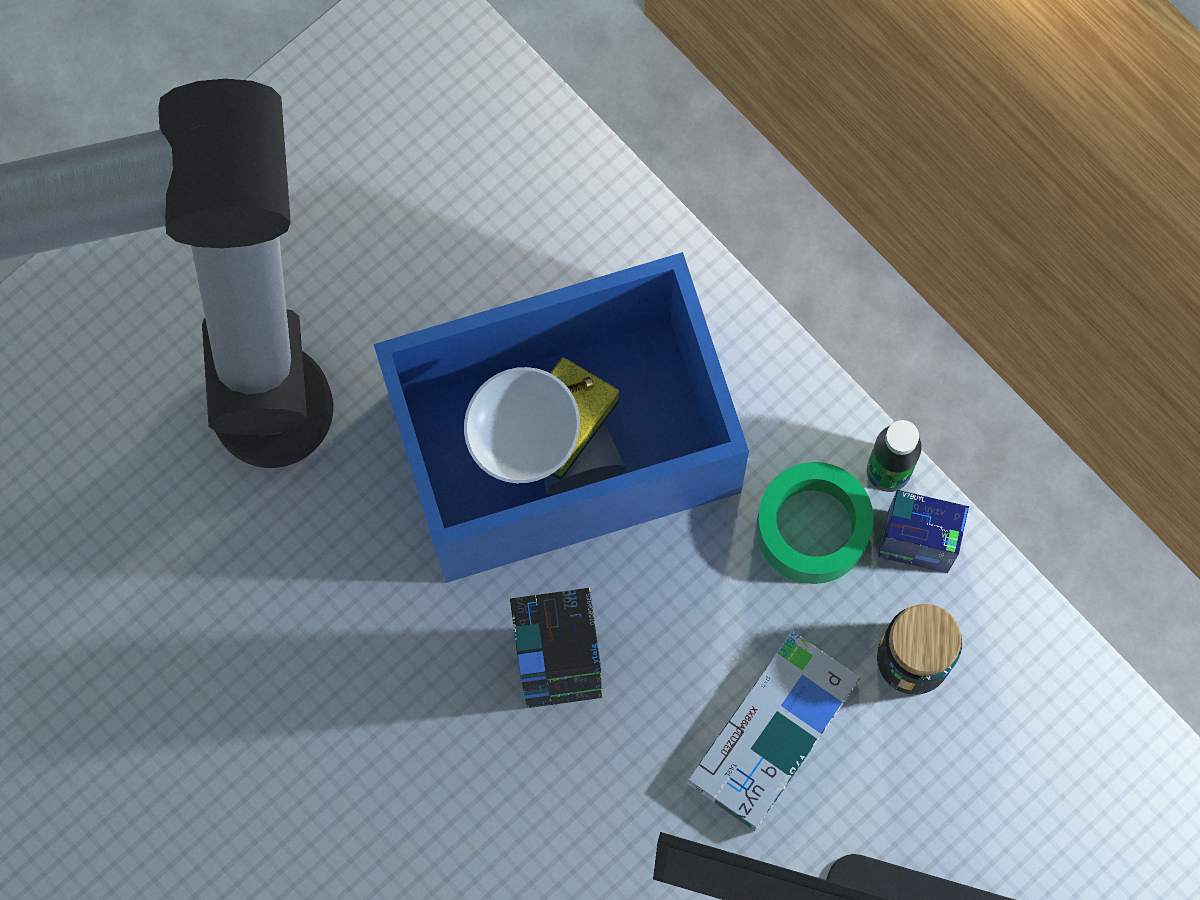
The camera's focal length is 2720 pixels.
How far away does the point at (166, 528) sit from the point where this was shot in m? Approximately 2.65 meters.
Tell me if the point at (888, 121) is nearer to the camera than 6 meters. Yes.
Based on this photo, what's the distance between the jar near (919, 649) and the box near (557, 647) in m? Approximately 0.34 meters.
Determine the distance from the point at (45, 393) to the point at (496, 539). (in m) Approximately 0.50 meters.
